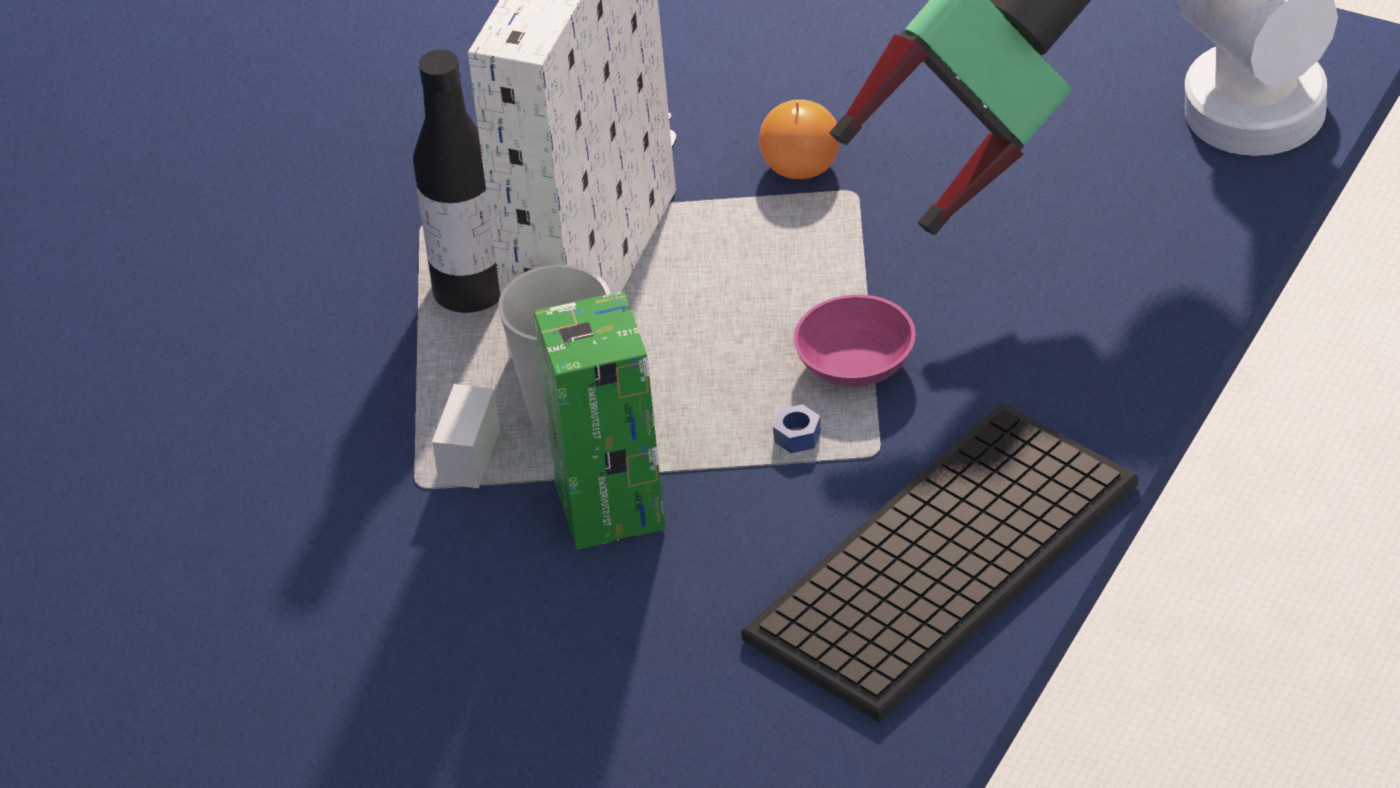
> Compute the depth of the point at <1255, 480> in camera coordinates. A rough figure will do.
4.5 m.
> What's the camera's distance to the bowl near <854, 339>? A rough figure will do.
3.5 m.
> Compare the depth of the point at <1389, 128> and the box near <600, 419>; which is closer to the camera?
The box near <600, 419>.
